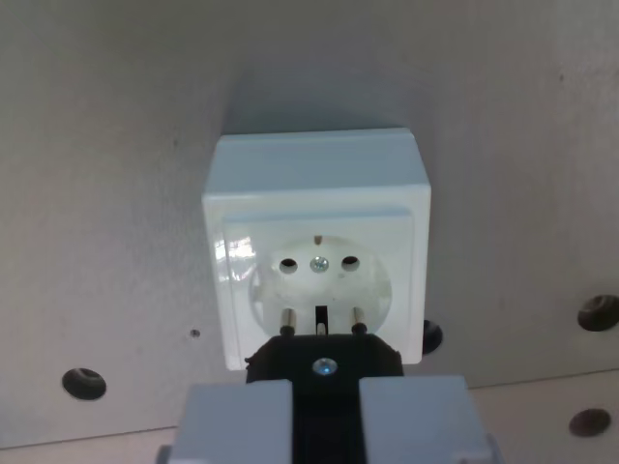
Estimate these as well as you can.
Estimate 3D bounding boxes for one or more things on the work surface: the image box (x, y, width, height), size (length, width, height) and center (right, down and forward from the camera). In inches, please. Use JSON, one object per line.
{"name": "white power socket", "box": [203, 129, 227, 240], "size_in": [2.3, 2.2, 2.0], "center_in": [0.1, 0.1, 7.3]}

